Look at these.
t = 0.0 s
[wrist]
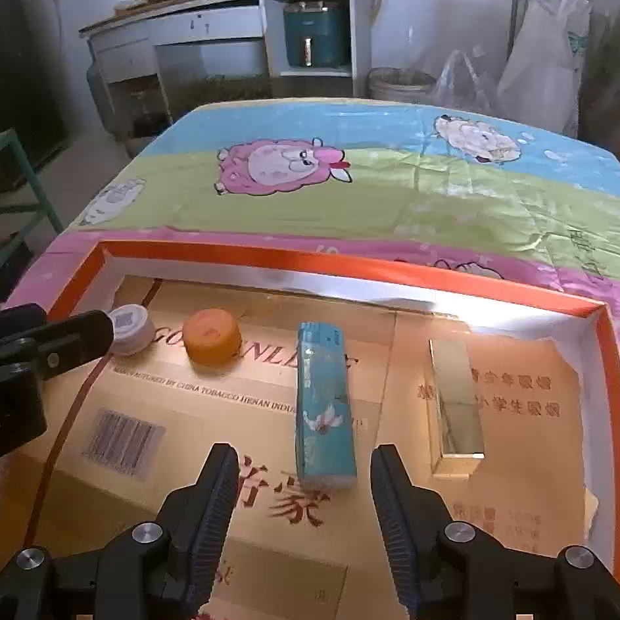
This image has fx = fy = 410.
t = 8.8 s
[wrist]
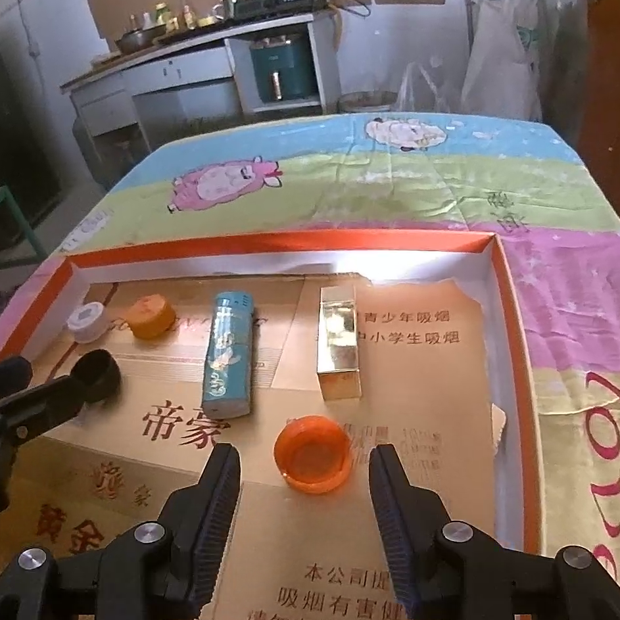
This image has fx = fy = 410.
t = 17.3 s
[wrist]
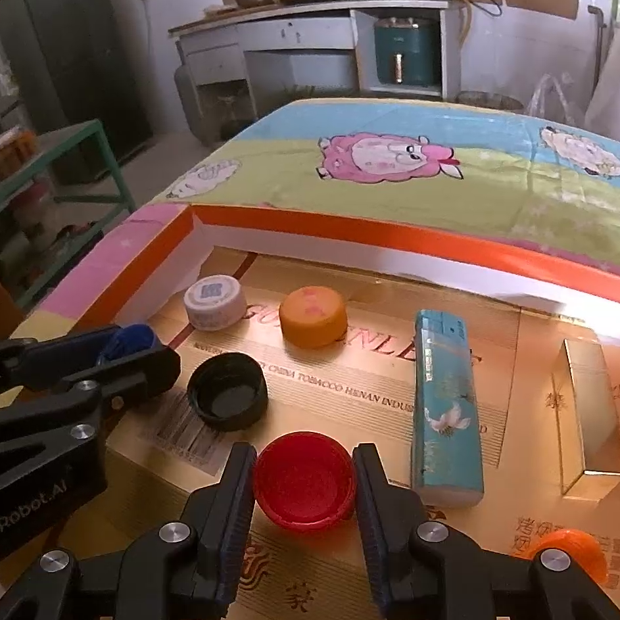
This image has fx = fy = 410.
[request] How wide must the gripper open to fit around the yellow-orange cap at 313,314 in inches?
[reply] 1.1 inches.
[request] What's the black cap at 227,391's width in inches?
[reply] 1.2 inches.
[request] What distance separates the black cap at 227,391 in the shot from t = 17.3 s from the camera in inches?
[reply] 6.1 inches.
